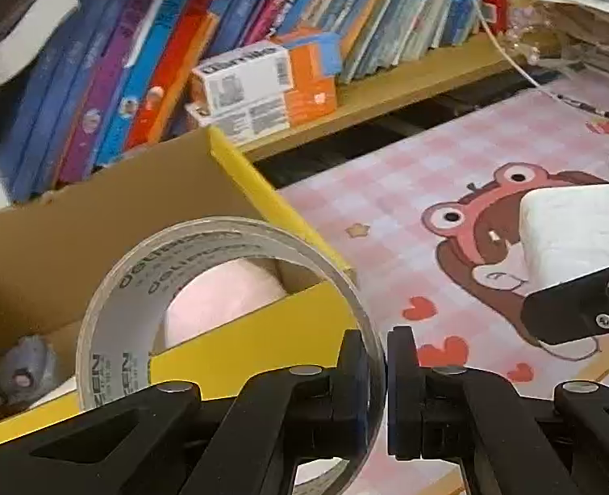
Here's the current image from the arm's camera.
Operator: closer one? the yellow box at pixel 252,348 / the spot at 430,114
It may not be in the frame, in which case answer 'not visible'.
Robot: The yellow box at pixel 252,348.
Operator: i need the depth for the spot at 153,37
I need it in m.
Robot: About 0.541 metres.
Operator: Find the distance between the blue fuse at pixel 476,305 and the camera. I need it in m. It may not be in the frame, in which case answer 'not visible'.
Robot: not visible
